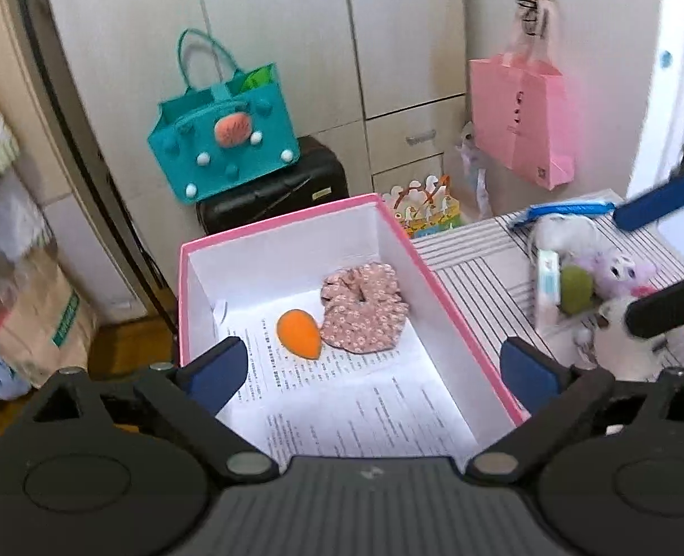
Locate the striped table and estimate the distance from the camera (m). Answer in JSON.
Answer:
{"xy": [477, 268], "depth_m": 0.478}

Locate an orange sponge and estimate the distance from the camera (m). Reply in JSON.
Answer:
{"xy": [300, 334], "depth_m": 0.404}

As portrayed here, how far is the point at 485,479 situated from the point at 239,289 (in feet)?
1.358

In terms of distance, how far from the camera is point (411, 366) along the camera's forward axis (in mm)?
395

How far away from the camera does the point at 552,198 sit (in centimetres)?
96.2

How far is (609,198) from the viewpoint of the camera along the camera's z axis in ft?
1.764

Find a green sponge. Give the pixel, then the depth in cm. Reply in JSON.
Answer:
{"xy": [576, 290], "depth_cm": 39.6}

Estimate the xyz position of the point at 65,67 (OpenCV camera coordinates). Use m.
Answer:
(-0.705, -0.501, 0.783)

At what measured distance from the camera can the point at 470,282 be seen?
46.5 cm

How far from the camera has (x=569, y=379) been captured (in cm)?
9.6

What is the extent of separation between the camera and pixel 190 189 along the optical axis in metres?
0.878

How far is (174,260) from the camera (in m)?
1.203

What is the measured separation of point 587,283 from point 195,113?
751 mm

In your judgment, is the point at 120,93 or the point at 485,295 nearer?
the point at 485,295

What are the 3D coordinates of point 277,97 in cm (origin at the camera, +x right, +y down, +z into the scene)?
(-13.8, -37.2, 81.0)

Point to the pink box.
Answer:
[195,285]

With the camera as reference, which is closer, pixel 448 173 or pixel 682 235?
pixel 682 235

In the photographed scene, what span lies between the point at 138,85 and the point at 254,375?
809 mm

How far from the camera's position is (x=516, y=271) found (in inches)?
18.33

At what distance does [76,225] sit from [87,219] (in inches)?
1.80

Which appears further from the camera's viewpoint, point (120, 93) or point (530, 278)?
point (120, 93)

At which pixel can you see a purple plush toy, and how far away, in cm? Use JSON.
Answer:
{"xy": [618, 270], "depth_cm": 39.2}

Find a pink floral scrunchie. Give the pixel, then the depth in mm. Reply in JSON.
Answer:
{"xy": [364, 313], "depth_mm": 409}
